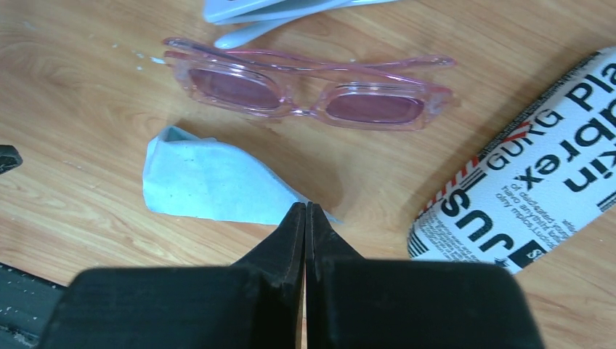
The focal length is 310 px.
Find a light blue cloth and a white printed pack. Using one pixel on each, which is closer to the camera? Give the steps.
Light blue cloth: pixel (208, 182), depth ≈ 19.4 cm
White printed pack: pixel (533, 188), depth ≈ 15.7 cm
Comparison: 15.7 < 19.4
Answer: white printed pack
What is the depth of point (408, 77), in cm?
17.6
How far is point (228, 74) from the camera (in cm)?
17.3
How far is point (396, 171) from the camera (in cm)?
19.9
